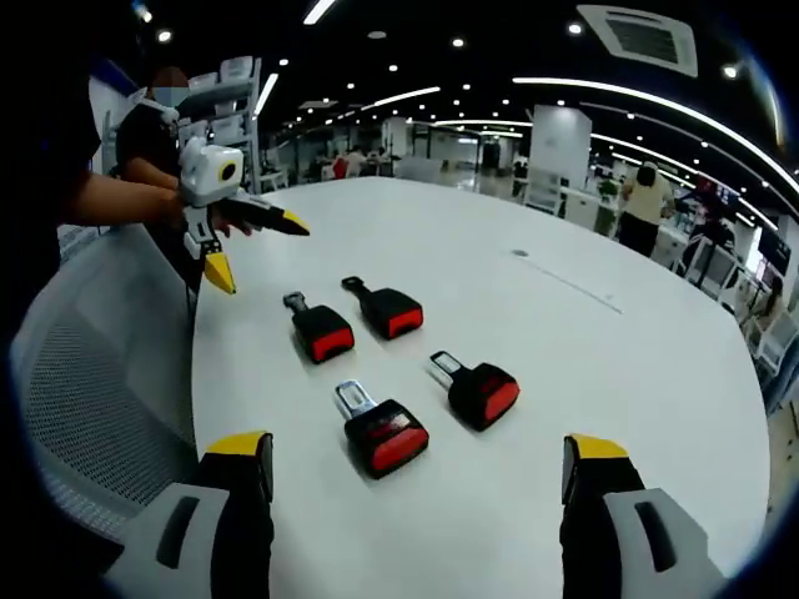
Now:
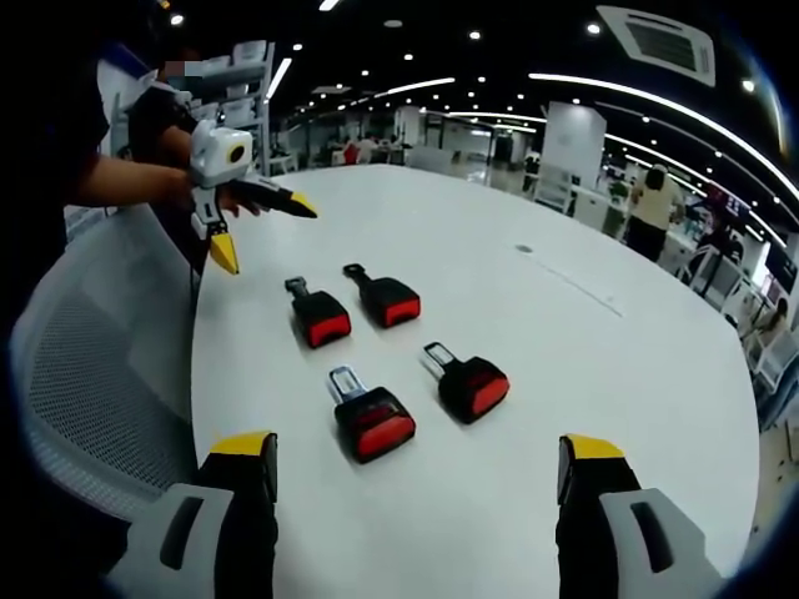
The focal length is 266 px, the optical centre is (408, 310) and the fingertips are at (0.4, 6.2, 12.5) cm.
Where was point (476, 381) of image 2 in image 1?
[486, 387]
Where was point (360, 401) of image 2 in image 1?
[369, 415]
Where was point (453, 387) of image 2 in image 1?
[463, 395]
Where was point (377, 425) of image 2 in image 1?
[390, 439]
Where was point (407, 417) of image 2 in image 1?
[420, 428]
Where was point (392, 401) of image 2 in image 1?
[403, 413]
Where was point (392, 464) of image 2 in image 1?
[406, 477]
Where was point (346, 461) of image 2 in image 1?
[359, 476]
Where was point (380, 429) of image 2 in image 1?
[393, 443]
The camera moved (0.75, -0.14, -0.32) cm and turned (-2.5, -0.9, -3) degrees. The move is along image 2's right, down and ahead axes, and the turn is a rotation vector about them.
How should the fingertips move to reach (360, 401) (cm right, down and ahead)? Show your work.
Same point in image 1: (369, 415)
Lens distortion: small
With the camera's turn undone = (369, 415) rotated by (2.5, 0.9, 3) degrees = (369, 400)
Shift in x = 369 - 360 = 9 px, too small to triangulate
Depth ≈ 19.3 cm
Right of the camera ≈ -3.7 cm
Down from the camera ≈ 7.0 cm
From the fingertips = (right, down, depth) - fingertips = (-3.7, 7.0, 19.3) - (0.4, 6.2, 12.5) = (-4.1, 0.8, 6.8) cm
Between the fingers? no
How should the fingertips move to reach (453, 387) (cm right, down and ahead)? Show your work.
Same point in image 1: (463, 395)
Lens distortion: small
With the camera's turn undone = (463, 395) rotated by (2.5, 0.9, 3) degrees = (462, 385)
Shift in x = 462 - 453 = 9 px, too small to triangulate
Depth ≈ 21.3 cm
Right of the camera ≈ 3.8 cm
Down from the camera ≈ 6.4 cm
From the fingertips = (right, down, depth) - fingertips = (3.8, 6.4, 21.3) - (0.4, 6.2, 12.5) = (3.4, 0.2, 8.8) cm
Between the fingers? no
